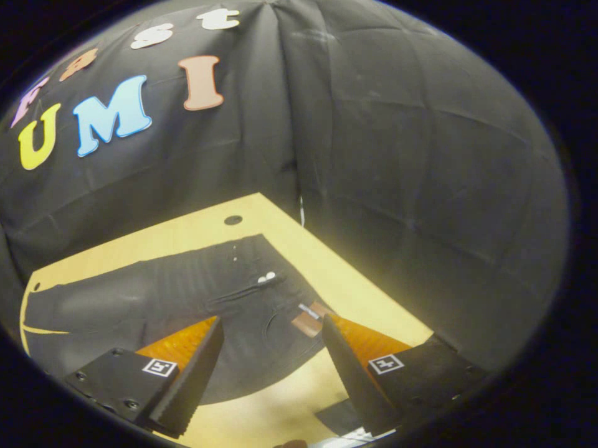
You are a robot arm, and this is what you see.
How far is the spot at pixel (190, 143) away from the spot at pixel (210, 163)? Answer in mm.
Around 137 mm, point to point.
In this picture, how far from the camera is the spot at pixel (190, 143)? Answer in mm.
699 mm or so.
The spot at pixel (246, 174) is how far from the spot at pixel (126, 206)? Answer in mm.
It's about 576 mm.
Measure the spot at pixel (143, 186) to the spot at pixel (103, 241), straight line. Answer in mm.
~365 mm
I want to know how far the spot at pixel (126, 206) is from the camera. Answer in mm.
Maybe 653 mm.
So how far away from us is the spot at pixel (103, 241) in this picture? Answer in mm.
Estimated at 618 mm.
Find the distance between the spot at pixel (246, 174) and the camera. Answer in mm.
It's 881 mm away.
